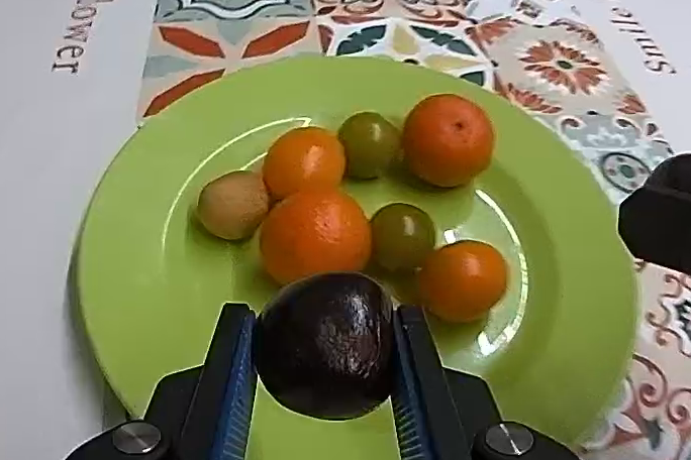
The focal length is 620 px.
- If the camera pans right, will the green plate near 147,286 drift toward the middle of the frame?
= no
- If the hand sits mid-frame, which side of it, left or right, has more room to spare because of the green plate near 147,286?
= right
